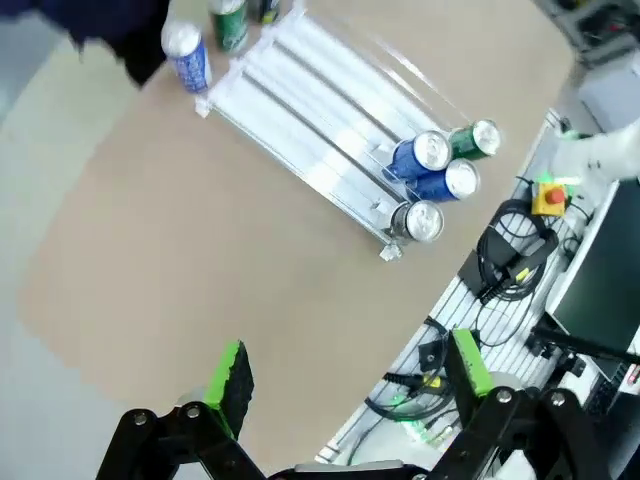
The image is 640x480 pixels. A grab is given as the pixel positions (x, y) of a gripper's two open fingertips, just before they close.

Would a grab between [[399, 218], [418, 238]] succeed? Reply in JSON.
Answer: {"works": false, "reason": "too_narrow"}

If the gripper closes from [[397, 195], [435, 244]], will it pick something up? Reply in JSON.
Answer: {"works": true}

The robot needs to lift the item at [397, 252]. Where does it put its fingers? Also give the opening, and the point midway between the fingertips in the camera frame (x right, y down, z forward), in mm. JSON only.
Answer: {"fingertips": [[416, 198], [417, 244]], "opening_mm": 61, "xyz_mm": [130, -30, 470]}

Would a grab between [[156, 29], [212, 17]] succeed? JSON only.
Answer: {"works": false, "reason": "slips"}

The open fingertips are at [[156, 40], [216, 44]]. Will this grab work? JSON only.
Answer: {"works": true}

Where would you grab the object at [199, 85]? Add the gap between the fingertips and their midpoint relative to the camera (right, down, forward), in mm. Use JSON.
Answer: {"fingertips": [[159, 60], [210, 37]], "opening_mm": 74, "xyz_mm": [-176, -256, 406]}

